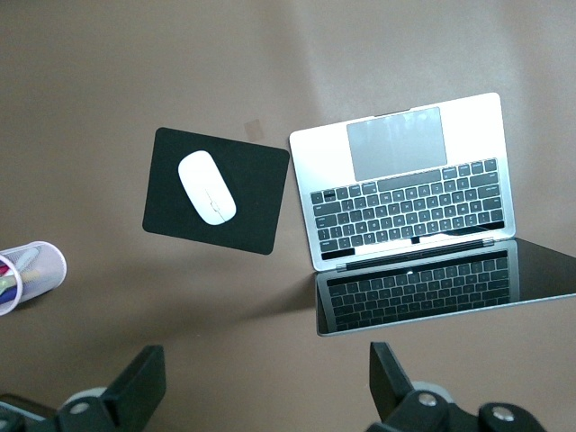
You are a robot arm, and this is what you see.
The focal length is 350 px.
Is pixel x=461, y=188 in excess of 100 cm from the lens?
Nope
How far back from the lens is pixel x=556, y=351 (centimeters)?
53 cm
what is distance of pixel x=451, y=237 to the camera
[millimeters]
514 mm
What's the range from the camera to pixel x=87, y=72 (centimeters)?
52 cm
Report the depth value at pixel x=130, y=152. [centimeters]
53 cm
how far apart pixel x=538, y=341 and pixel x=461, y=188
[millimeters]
269 mm
